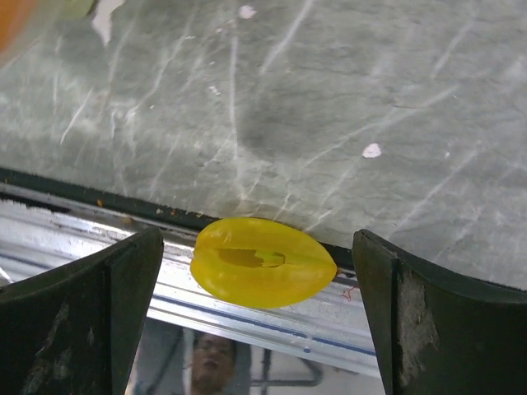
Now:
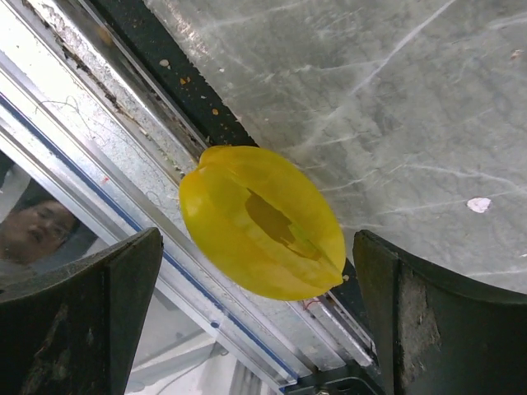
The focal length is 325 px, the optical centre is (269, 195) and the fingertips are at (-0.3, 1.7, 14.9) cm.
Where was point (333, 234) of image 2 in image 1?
[298, 239]
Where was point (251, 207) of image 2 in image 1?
[226, 258]
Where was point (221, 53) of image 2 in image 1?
[168, 190]
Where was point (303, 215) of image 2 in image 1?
[264, 240]
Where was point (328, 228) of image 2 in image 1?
[291, 237]
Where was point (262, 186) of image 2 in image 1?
[226, 242]
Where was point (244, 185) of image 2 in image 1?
[212, 248]
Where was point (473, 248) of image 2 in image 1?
[406, 177]
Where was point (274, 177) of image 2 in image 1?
[231, 232]
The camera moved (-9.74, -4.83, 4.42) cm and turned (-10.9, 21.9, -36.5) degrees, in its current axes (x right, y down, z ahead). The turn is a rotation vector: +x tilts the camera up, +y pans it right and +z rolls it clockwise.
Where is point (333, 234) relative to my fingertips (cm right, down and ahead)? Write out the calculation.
In image 1: (298, 239)
Lens distortion: small
Without the rotation = (298, 239) rotated by (10.9, -21.9, 36.5) degrees = (165, 150)
Shift in x = 165 - 333 = -168 px
Pixels from centre = 165 - 269 = -104 px
Depth = (focal length × move right - pixels from centre × move ahead) / shift = (325 × (-9.74) - (-104) × 4.42) / (-168) = (-3165.5 - (-459.68)) / (-168) = -2705.82 / (-168) = 16.1 cm
Right of the camera = (x - centre x) × depth / focal length = (333 - 269) × 16.1 / 325 = 3.2 cm
Down from the camera = (y - centre y) × depth / focal length = (234 - 195) × 16.1 / 325 = 1.9 cm
From the fingertips = (right, down, depth) - fingertips = (3.2, 1.9, 16.1) - (-0.3, 1.7, 14.9) = (3.5, 0.2, 1.2) cm
Would the fingertips close on that exact spot? maybe
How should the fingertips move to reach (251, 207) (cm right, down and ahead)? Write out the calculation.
In image 1: (226, 258)
Lens distortion: small
Without the rotation = (226, 258) rotated by (10.9, -21.9, 36.5) degrees = (81, 118)
Shift in x = 81 - 251 = -170 px
Pixels from centre = 81 - 269 = -188 px
Depth = (focal length × move right - pixels from centre × move ahead) / shift = (325 × (-9.74) - (-188) × 4.42) / (-170) = (-3165.5 - (-830.96)) / (-170) = -2334.54 / (-170) = 13.7 cm
Right of the camera = (x - centre x) × depth / focal length = (251 - 269) × 13.7 / 325 = -0.8 cm
Down from the camera = (y - centre y) × depth / focal length = (207 - 195) × 13.7 / 325 = 0.5 cm
From the fingertips = (right, down, depth) - fingertips = (-0.8, 0.5, 13.7) - (-0.3, 1.7, 14.9) = (-0.5, -1.2, -1.2) cm
Would the fingertips close on that exact spot? maybe
